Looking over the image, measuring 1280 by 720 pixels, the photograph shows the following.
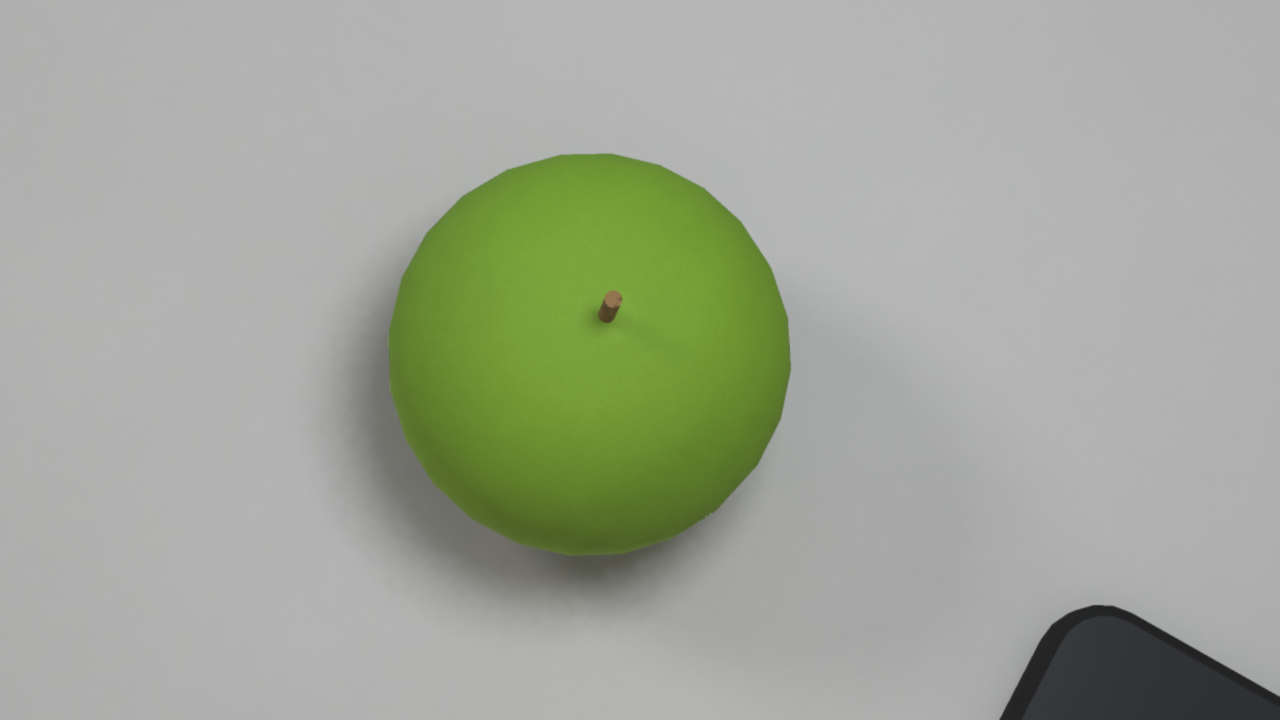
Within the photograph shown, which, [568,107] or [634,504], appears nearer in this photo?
[634,504]

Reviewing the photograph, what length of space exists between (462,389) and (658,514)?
35 mm

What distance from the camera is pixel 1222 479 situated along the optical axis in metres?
0.466

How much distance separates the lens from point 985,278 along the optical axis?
0.468 meters

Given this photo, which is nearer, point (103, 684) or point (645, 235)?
point (645, 235)

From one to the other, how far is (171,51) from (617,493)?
0.116 m

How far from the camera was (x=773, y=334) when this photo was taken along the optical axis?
1.367ft

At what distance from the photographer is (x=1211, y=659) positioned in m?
0.452

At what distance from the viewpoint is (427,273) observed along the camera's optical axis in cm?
41.4

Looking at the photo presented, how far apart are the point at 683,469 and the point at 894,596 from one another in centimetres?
6.4

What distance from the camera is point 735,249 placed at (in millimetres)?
415

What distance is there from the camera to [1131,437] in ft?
1.527

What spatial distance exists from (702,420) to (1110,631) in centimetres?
8.8

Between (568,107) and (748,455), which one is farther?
(568,107)

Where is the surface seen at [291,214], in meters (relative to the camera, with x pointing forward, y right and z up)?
(0.458, -0.057, 0.024)

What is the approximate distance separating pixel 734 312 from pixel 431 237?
0.048 m

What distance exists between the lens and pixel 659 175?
41.8 cm

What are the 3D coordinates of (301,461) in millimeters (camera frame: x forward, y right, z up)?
(450, -55, -16)

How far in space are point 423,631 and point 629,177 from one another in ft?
0.276

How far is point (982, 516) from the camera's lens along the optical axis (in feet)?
1.509

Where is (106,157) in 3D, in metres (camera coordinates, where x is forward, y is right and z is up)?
(0.456, -0.087, 0.033)
